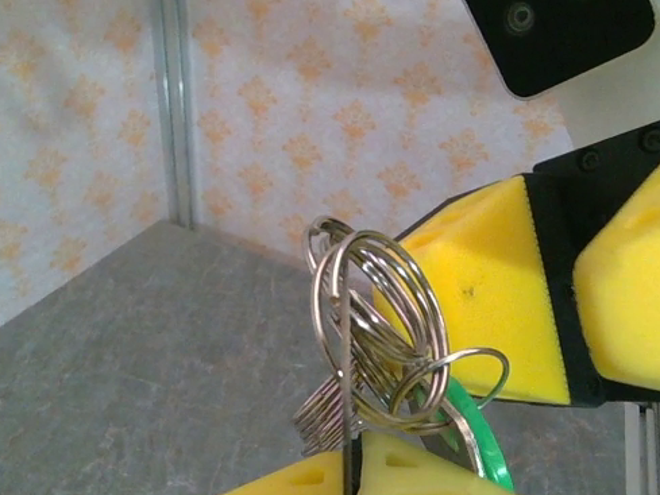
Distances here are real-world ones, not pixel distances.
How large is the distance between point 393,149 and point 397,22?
0.486 feet

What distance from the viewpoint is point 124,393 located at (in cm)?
56.3

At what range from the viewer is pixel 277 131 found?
736 mm

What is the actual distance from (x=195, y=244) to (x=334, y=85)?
0.314m

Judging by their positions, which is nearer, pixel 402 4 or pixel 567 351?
pixel 567 351

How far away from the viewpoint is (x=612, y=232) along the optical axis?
2.56 inches

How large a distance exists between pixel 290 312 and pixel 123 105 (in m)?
0.346

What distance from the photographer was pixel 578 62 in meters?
0.137

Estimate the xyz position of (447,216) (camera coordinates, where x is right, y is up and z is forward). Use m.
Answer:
(0.028, 0.007, 0.125)

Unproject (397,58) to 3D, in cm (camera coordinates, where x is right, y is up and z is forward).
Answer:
(7.8, 21.7, 61.7)

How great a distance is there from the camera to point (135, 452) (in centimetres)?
50.6

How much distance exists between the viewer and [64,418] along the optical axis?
0.529 m

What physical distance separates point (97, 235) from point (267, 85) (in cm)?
30.7

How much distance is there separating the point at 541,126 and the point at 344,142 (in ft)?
0.800

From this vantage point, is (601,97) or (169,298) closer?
(601,97)

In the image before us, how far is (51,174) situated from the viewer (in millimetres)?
635

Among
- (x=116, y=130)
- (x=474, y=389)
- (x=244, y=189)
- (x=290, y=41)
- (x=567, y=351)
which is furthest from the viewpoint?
(x=244, y=189)

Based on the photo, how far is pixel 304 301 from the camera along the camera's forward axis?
0.715 m

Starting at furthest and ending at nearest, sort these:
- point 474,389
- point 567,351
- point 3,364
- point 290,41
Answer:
point 290,41, point 3,364, point 567,351, point 474,389

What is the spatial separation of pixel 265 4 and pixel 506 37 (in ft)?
1.889

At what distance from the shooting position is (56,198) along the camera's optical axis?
0.651 metres

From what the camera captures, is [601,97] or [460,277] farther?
[601,97]

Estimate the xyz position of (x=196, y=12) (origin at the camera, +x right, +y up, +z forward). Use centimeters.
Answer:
(-17.2, 30.3, 69.9)
